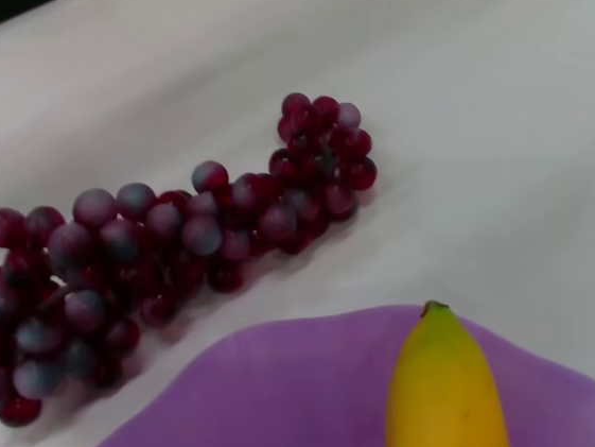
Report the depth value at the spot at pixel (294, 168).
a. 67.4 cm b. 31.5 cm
b.

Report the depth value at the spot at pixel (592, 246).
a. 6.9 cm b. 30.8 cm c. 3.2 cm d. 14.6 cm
b.

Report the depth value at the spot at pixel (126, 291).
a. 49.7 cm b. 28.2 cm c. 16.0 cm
b.

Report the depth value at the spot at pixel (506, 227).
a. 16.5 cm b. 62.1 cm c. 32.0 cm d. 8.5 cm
c.

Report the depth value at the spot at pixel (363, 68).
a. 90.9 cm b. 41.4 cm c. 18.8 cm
b.

